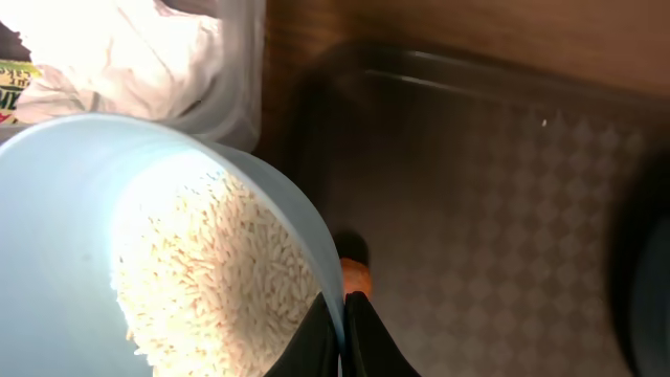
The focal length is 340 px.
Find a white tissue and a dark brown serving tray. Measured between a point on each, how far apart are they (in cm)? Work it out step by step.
White tissue: pixel (127, 53), depth ≈ 20.0 cm
Dark brown serving tray: pixel (464, 155), depth ≈ 21.2 cm
Gap across the image ≈ 21.3 cm
Depth gap = 21.2 - 20.0 = 1.2 cm
Total distance = √(gap across the image² + depth gap²) = √(21.3² + 1.2²) = 21.3 cm
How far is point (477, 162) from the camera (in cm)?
21.2
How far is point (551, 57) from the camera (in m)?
0.223
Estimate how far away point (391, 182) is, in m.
0.208
